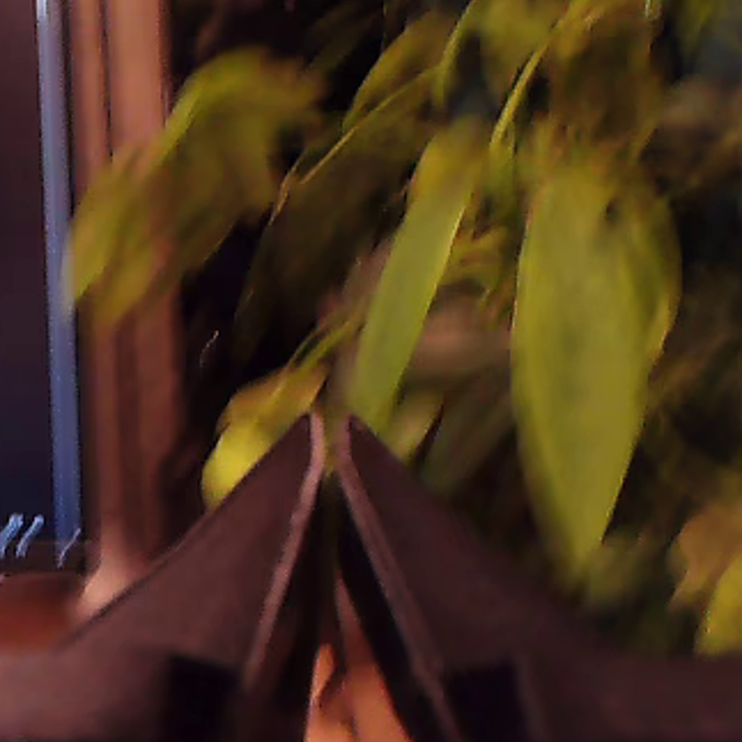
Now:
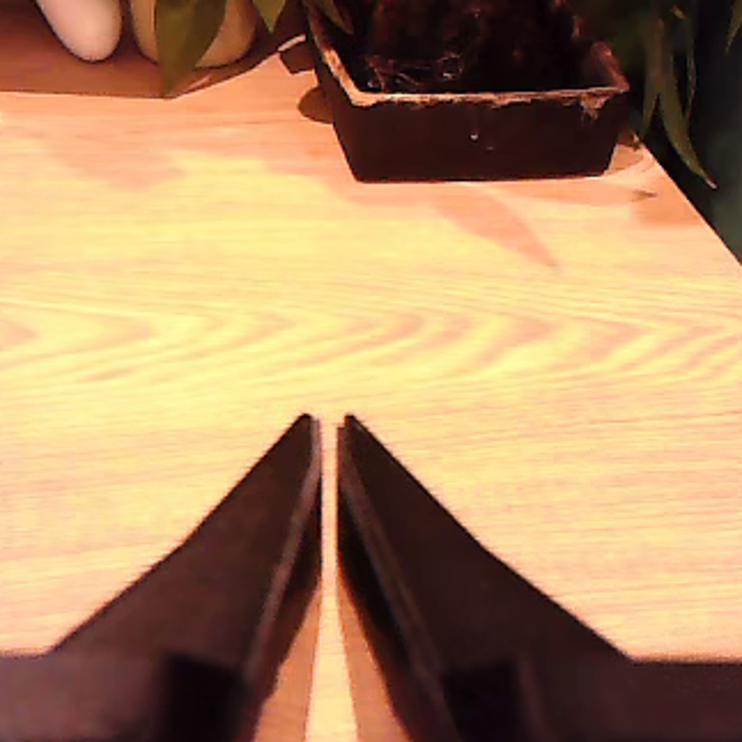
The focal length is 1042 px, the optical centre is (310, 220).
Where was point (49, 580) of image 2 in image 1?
out of view
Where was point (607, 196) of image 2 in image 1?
out of view
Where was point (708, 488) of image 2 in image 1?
out of view
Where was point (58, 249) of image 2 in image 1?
out of view
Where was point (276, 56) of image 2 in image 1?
hidden
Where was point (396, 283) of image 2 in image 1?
out of view
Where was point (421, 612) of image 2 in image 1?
on the gripper
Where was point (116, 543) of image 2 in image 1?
out of view
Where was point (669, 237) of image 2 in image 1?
out of view
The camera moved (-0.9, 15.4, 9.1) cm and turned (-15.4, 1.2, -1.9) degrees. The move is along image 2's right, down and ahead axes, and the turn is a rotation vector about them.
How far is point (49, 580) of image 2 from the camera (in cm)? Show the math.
Same point in image 1: out of view, so can't triangulate
Depth ≈ 27.2 cm
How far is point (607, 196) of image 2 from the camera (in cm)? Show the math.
Same point in image 1: out of view, so can't triangulate
Depth ≈ 45.3 cm
